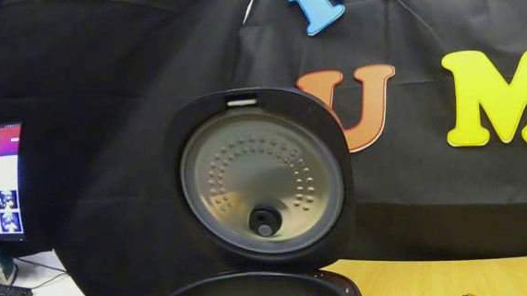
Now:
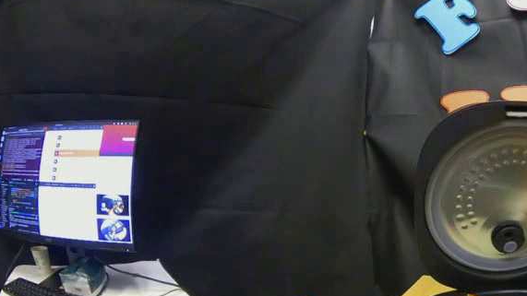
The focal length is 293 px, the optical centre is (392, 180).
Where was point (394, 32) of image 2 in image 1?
[267, 16]
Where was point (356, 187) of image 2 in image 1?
hidden
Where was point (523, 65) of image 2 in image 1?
[382, 44]
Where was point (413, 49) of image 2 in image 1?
[280, 32]
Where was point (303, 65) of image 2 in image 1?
[171, 53]
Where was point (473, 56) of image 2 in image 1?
[335, 37]
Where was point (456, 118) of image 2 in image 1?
[189, 110]
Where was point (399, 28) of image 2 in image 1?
[272, 11]
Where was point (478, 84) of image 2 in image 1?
[335, 64]
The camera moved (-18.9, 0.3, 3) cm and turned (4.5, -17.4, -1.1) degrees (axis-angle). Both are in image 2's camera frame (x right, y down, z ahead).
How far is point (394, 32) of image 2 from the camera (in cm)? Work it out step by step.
Match in image 1: (267, 16)
Lens distortion: too large to triangulate
Estimated depth ≈ 106.4 cm
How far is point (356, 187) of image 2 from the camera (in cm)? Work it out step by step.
Match in image 1: hidden, so can't triangulate
Estimated depth ≈ 103.6 cm
